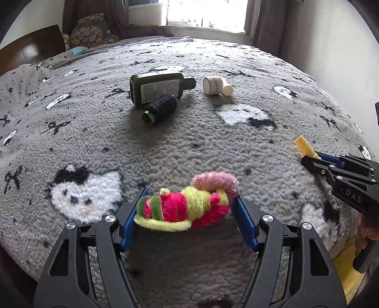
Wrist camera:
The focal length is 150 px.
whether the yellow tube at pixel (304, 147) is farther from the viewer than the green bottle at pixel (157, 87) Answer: no
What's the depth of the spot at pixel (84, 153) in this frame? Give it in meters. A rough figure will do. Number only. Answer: 0.14
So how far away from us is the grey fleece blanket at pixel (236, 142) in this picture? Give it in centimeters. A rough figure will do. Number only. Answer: 16
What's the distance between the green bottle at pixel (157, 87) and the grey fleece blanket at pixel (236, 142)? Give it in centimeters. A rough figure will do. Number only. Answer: 13
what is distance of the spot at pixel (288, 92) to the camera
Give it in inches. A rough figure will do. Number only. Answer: 12
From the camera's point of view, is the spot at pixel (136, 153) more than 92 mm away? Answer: yes
